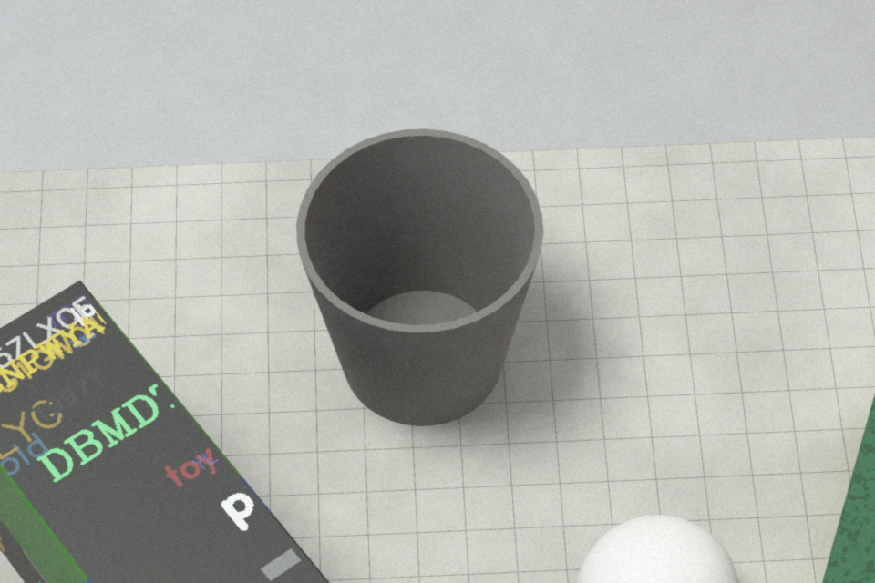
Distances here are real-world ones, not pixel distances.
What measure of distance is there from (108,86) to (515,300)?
1228 mm

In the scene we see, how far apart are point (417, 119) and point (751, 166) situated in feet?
3.431

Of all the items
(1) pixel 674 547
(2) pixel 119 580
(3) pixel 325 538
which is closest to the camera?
(2) pixel 119 580

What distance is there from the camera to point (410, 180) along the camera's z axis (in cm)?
94.5

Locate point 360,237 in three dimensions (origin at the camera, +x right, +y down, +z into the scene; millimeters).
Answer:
(-28, -20, 955)

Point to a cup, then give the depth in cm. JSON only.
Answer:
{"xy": [420, 265], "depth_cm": 97.9}

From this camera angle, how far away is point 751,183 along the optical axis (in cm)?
102.1

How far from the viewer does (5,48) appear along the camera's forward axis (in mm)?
2101

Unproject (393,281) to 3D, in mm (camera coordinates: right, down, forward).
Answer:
(-17, -4, 983)

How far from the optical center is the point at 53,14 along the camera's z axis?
83.47 inches

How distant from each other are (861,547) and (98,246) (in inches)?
12.48

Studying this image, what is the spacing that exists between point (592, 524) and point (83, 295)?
8.08 inches

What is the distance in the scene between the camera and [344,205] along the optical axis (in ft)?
3.076

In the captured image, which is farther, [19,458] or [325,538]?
[325,538]

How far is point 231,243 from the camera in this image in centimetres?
100.7

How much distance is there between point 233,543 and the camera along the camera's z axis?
82.2 cm

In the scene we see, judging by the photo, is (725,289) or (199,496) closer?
(199,496)

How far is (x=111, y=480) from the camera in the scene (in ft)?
2.738
